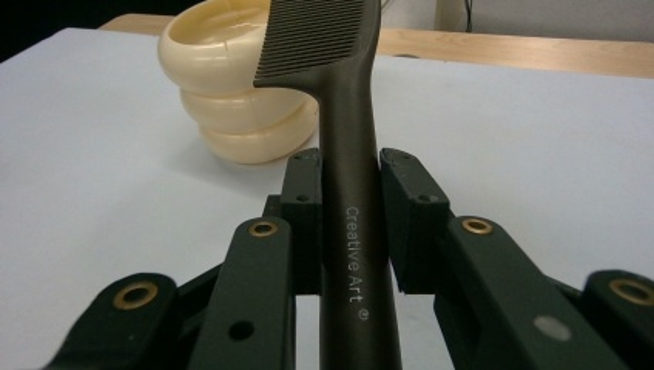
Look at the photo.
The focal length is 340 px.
point (536,108) depth (from camera) = 11 in
the black comb near (340,93) depth (from camera) = 4 in
the cream ribbed cup near (232,100) depth (from camera) = 9 in
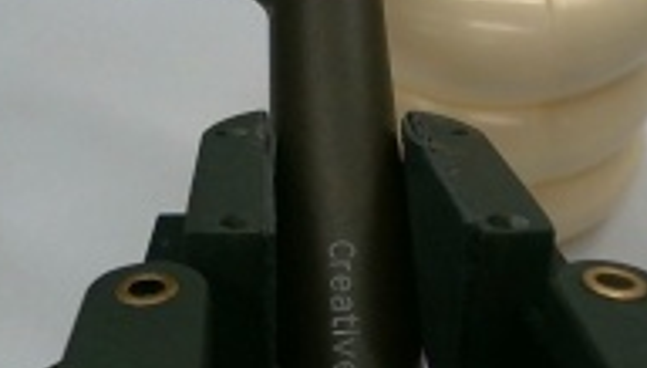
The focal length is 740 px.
the cream ribbed pot near (540,5) depth (from camera) = 7 in
the dark comb near (331,92) depth (from camera) = 4 in
point (365,302) depth (from camera) = 3 in
